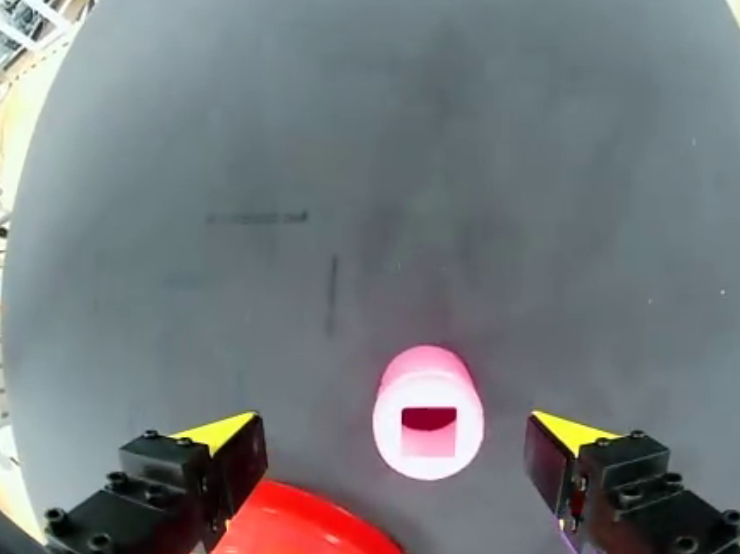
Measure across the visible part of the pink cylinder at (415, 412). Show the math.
True size ≈ 3.4 cm
Edges: (375, 412), (483, 412)
Size in pixels = 483 - 375 = 108 px
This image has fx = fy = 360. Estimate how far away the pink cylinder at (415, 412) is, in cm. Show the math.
Distance = focal length × true size / size in pixels = 360 × 3.4 / 108 = 11.3 cm
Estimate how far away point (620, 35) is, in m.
0.155
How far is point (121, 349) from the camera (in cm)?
16.3
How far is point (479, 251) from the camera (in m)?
0.158
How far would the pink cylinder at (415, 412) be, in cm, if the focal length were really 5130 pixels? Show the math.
Distance = focal length × true size / size in pixels = 5130 × 3.4 / 108 = 161.5 cm
